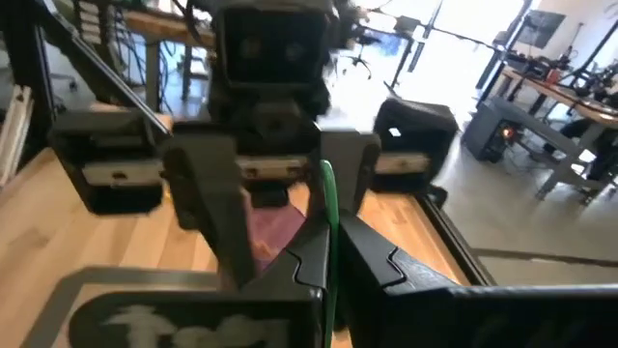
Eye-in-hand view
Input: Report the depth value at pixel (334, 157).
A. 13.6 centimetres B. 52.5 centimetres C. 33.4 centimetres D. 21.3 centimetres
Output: A.
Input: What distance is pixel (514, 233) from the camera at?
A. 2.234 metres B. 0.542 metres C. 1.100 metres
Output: A.
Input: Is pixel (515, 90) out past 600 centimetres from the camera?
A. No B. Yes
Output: A.
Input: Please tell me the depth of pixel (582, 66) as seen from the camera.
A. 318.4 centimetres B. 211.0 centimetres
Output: A.
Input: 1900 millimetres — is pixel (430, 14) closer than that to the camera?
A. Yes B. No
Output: B.
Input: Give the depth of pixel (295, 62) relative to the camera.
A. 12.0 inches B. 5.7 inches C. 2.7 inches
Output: B.
